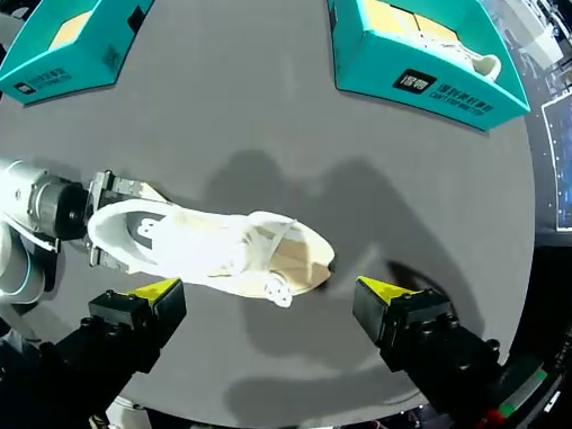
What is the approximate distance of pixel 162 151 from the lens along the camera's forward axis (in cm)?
31.4

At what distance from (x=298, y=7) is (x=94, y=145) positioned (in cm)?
46.9

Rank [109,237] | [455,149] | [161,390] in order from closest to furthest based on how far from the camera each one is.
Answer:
[109,237] → [161,390] → [455,149]

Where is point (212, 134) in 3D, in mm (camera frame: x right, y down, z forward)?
(-106, -115, 321)

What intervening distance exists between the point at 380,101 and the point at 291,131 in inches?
6.47

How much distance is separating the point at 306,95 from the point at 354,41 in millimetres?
118

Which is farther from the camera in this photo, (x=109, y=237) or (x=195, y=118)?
(x=195, y=118)

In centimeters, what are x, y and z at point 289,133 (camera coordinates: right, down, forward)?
(0.7, -11.6, 33.0)

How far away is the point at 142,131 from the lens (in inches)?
12.24

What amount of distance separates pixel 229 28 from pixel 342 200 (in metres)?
0.36

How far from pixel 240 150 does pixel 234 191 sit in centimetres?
6.0

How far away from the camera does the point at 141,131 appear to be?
311 mm

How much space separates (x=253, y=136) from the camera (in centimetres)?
32.5

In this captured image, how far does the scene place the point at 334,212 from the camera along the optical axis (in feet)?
1.09

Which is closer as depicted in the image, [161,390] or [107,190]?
[107,190]

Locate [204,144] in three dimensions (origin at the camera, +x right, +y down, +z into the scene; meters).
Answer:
(-0.117, -0.100, 0.319)

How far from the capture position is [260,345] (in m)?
0.32

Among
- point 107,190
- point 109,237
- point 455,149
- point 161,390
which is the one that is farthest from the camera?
point 455,149

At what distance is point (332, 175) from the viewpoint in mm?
333

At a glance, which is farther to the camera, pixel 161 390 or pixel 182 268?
pixel 161 390

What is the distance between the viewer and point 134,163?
0.31 m

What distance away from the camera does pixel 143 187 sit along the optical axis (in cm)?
26.3

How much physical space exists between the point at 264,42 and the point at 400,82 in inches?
9.29
